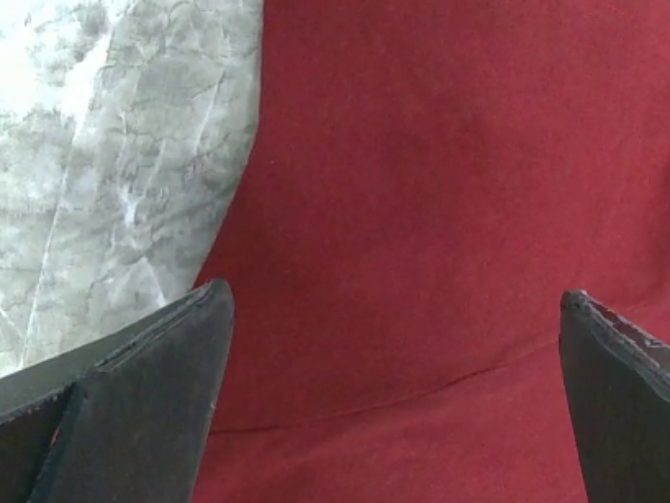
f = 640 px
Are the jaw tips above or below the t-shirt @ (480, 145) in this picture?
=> below
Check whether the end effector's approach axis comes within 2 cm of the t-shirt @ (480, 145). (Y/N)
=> N
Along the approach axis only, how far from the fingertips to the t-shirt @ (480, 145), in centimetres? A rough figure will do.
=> 8
